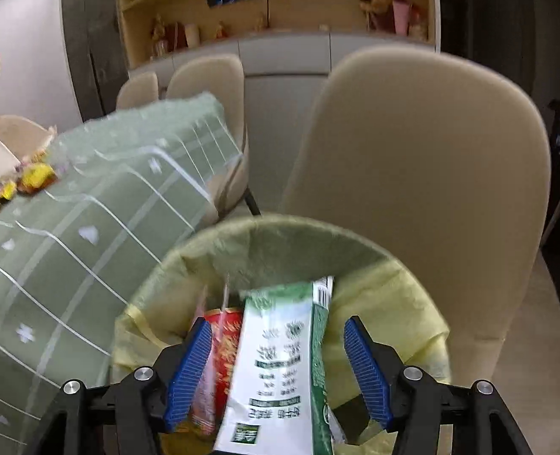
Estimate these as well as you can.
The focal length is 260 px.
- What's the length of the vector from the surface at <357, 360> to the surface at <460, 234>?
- approximately 31.6 centimeters
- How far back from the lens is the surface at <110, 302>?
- approximately 18.1 centimeters
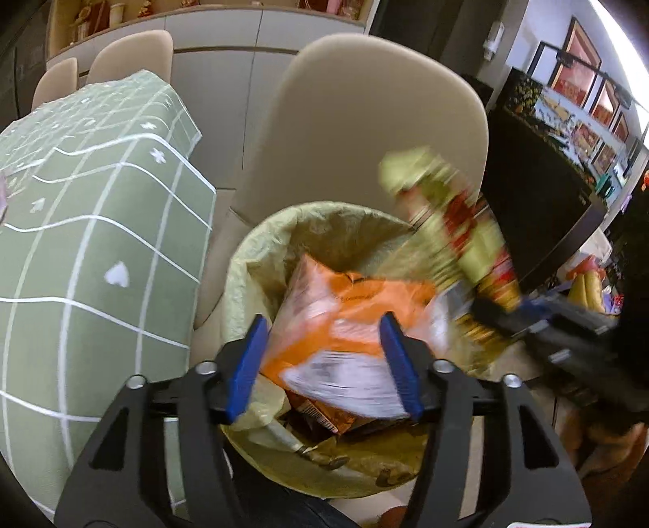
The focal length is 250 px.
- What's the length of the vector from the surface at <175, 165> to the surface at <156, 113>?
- approximately 9.0 centimeters
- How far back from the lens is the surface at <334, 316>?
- approximately 16.3 centimeters
